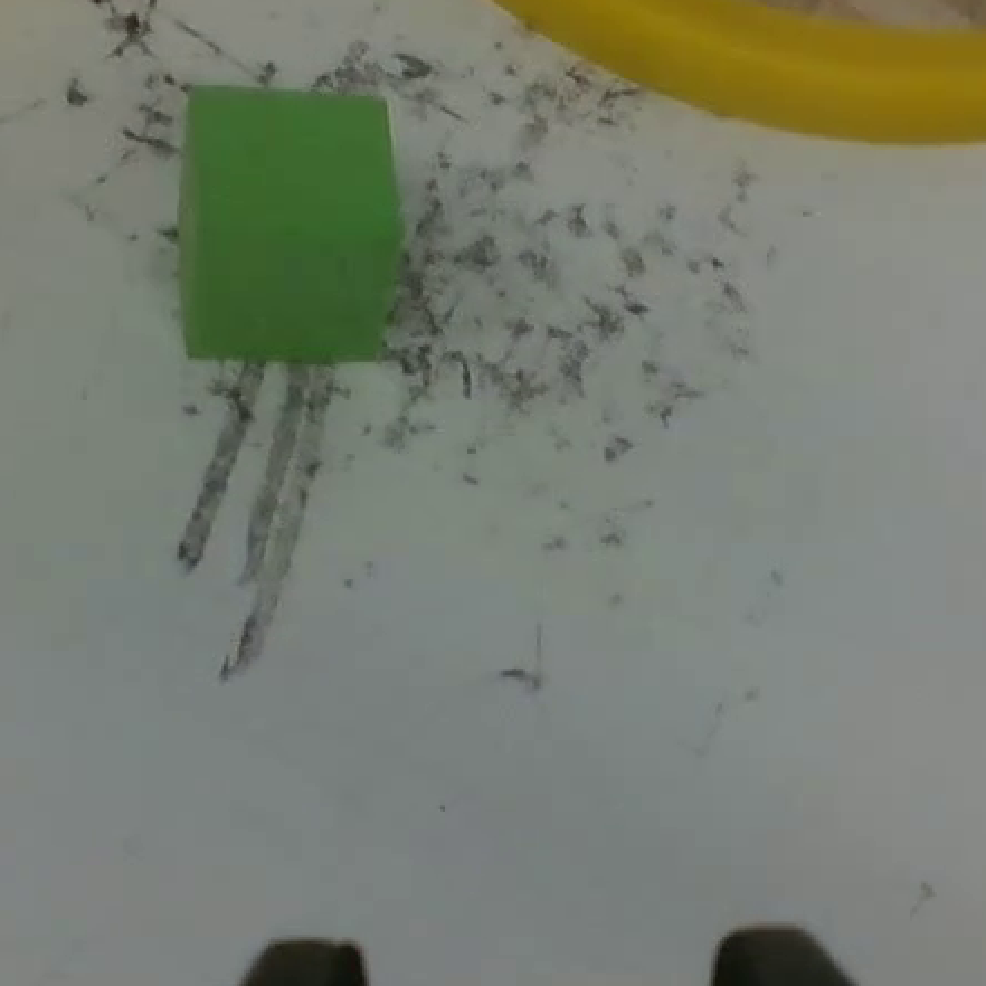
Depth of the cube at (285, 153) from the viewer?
34.4 centimetres
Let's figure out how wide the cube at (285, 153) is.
3.7 centimetres
